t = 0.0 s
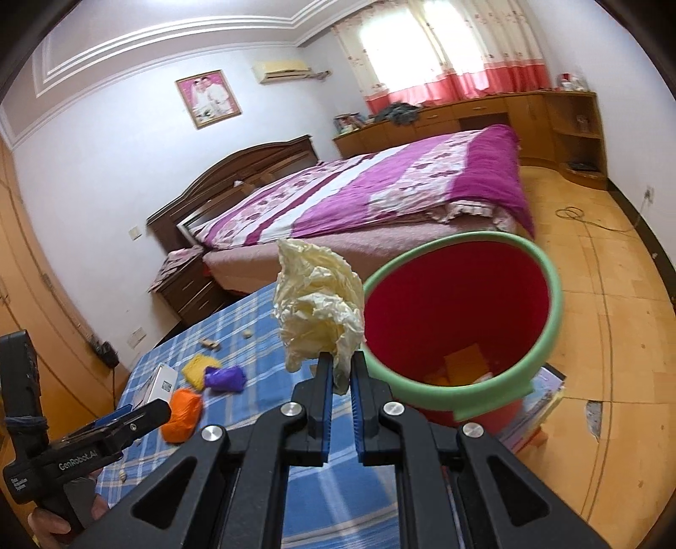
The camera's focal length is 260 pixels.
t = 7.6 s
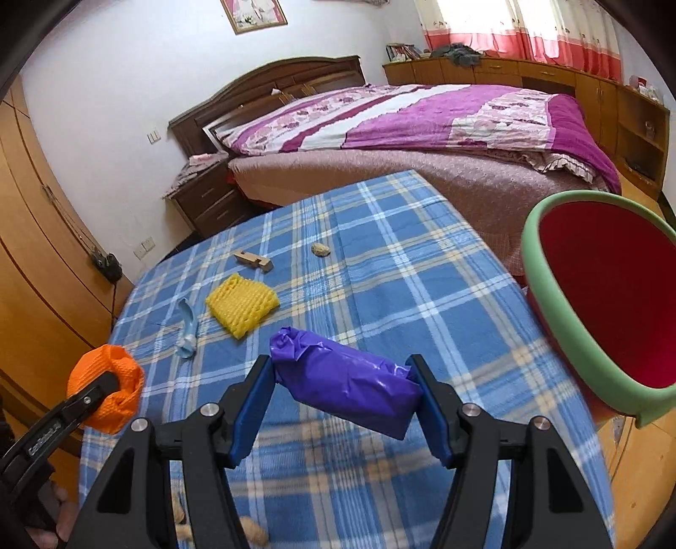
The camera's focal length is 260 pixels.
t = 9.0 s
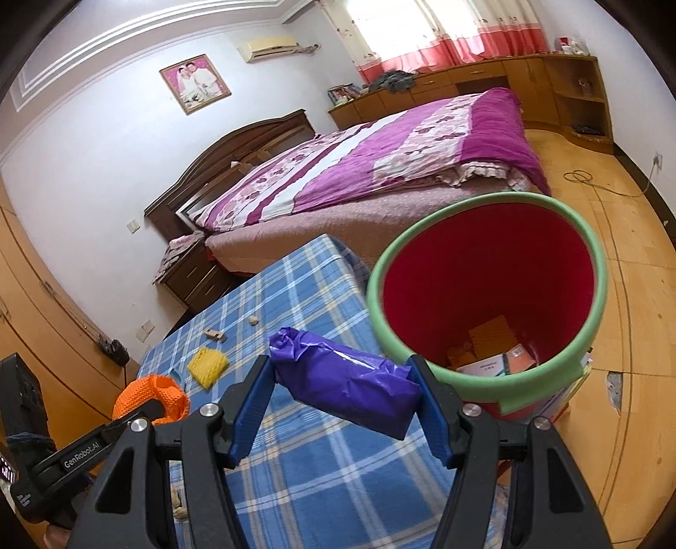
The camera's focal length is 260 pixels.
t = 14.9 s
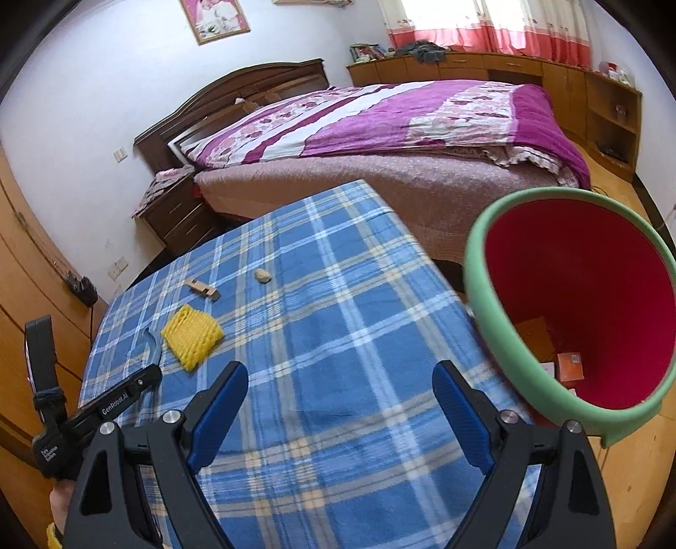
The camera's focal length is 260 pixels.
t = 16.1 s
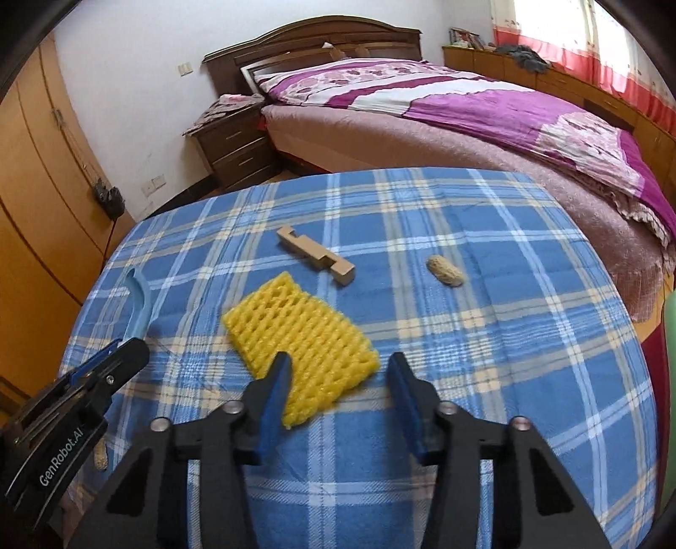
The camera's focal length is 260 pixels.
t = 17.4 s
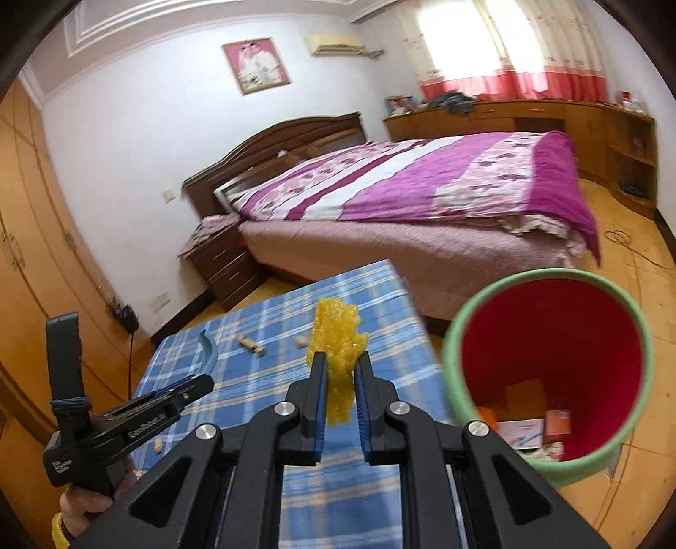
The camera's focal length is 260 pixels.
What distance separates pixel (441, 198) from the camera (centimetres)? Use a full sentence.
Pixel (441, 198) lies at roughly 69.6 cm from the camera.

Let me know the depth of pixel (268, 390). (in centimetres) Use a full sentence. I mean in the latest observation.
From the lens, pixel (268, 390) is about 31.4 cm away.

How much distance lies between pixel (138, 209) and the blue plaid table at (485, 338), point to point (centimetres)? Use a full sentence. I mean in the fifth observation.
The estimated distance from the blue plaid table at (485, 338) to pixel (138, 209) is 200.7 cm.

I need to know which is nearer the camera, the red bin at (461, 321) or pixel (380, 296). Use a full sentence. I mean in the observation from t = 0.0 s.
Between pixel (380, 296) and the red bin at (461, 321), the nearer to the camera turns out to be pixel (380, 296).

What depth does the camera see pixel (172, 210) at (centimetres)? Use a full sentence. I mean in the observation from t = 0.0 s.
Along the camera's viewing axis, pixel (172, 210) is 175.5 cm out.

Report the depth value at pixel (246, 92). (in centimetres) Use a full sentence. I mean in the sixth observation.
In camera coordinates, pixel (246, 92) has a depth of 171.9 cm.

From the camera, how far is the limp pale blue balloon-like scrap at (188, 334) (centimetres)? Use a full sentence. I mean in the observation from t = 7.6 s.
Seen from the camera, the limp pale blue balloon-like scrap at (188, 334) lies at a depth of 25.1 cm.

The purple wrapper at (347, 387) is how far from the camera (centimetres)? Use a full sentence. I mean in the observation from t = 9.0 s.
The purple wrapper at (347, 387) has a depth from the camera of 10.2 cm.

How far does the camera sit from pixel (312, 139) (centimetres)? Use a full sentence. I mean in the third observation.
The depth of pixel (312, 139) is 256.2 cm.

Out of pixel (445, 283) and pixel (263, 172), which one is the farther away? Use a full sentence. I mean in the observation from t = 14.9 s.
Of pixel (445, 283) and pixel (263, 172), the one sitting further away is pixel (263, 172).

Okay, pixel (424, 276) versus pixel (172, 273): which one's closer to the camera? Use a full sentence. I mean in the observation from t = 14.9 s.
Measured from the camera, the closer of pixel (424, 276) and pixel (172, 273) is pixel (424, 276).

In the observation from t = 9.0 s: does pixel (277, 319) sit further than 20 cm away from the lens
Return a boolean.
True

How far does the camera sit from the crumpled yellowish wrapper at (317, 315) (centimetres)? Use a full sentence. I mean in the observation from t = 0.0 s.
The crumpled yellowish wrapper at (317, 315) has a depth from the camera of 11.4 cm.

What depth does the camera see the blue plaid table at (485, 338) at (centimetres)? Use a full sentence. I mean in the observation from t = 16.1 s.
From where the picture was taken, the blue plaid table at (485, 338) is about 12.6 cm away.

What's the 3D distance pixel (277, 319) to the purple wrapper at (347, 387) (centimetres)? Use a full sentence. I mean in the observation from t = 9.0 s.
Between pixel (277, 319) and the purple wrapper at (347, 387), the distance is 27.8 cm.

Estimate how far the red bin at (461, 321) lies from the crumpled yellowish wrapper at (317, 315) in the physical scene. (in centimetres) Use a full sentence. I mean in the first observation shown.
The distance of the crumpled yellowish wrapper at (317, 315) from the red bin at (461, 321) is about 37.4 cm.

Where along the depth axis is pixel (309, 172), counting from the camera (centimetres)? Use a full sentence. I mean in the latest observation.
Along the camera's viewing axis, pixel (309, 172) is 193.6 cm out.

